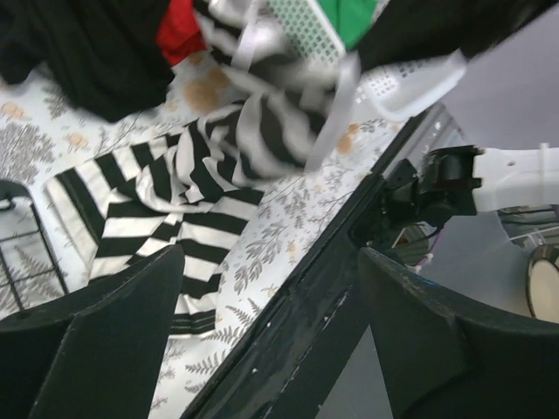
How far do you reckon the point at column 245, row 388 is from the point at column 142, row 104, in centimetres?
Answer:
32.6
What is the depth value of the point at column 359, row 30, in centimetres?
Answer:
51.9
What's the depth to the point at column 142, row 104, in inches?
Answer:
14.4
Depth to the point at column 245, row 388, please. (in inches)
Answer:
14.5
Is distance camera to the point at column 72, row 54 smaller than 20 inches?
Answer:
Yes
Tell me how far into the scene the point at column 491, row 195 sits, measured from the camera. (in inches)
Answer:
15.3
